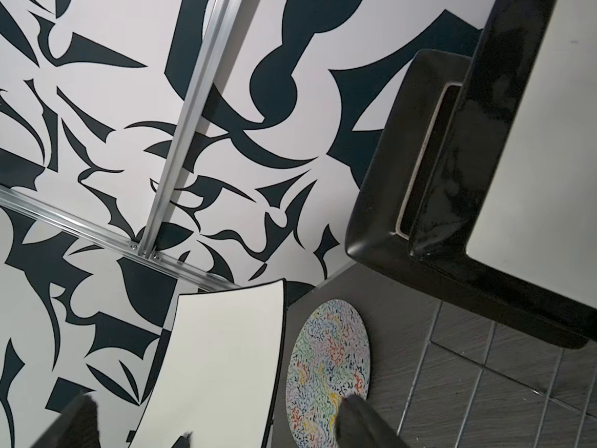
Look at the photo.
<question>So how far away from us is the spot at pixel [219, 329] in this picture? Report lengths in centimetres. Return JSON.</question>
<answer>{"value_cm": 41.1}</answer>
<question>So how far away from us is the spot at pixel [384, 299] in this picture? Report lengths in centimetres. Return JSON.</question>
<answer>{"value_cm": 61.8}</answer>
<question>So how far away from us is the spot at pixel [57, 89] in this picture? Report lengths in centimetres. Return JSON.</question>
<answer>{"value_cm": 50.3}</answer>
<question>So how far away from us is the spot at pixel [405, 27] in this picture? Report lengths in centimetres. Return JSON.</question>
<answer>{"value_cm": 44.7}</answer>
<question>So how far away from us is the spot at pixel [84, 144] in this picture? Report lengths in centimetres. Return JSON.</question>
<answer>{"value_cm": 58.8}</answer>
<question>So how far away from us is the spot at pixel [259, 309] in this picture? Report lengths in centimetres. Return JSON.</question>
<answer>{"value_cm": 37.5}</answer>
